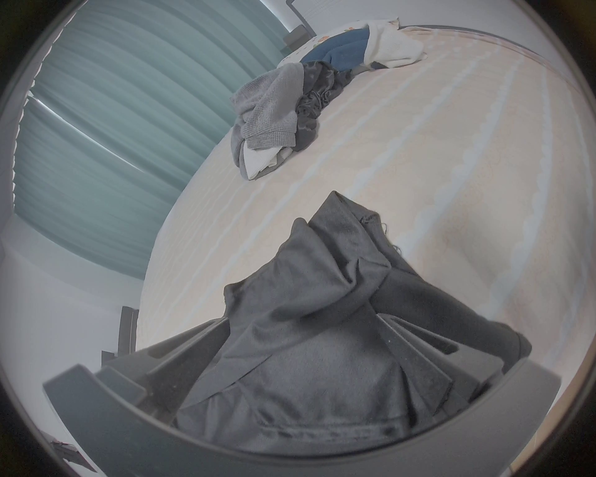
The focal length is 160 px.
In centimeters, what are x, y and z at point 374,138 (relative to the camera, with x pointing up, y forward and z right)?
(12.6, 17.0, 9.7)

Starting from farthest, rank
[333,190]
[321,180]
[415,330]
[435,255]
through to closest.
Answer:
[321,180] → [333,190] → [435,255] → [415,330]

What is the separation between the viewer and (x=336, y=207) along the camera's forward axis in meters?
0.150

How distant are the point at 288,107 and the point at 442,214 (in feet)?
0.903

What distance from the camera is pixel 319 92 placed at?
0.857 ft

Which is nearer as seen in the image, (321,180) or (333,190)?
(333,190)

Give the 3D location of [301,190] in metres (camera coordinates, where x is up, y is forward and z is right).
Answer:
(0.063, 0.209, 0.006)

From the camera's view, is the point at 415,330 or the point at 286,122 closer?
the point at 415,330

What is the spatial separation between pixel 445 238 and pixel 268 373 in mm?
196

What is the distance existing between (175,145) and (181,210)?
30.52 inches

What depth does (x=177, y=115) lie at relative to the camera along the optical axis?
0.879 m

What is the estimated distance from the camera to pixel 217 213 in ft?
1.175

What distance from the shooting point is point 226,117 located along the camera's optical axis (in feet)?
3.485

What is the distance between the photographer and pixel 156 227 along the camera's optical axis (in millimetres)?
1392

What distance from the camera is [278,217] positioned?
0.701ft

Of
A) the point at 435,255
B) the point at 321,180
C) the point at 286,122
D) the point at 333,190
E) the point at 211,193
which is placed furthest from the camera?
the point at 211,193

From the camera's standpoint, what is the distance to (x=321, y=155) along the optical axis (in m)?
0.216

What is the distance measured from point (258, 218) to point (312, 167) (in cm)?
11.1

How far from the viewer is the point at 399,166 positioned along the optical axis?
0.451ft

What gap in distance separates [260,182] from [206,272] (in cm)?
20.0

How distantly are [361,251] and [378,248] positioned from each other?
0.015m

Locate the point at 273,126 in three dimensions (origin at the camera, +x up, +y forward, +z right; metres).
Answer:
(0.165, 0.208, -0.036)
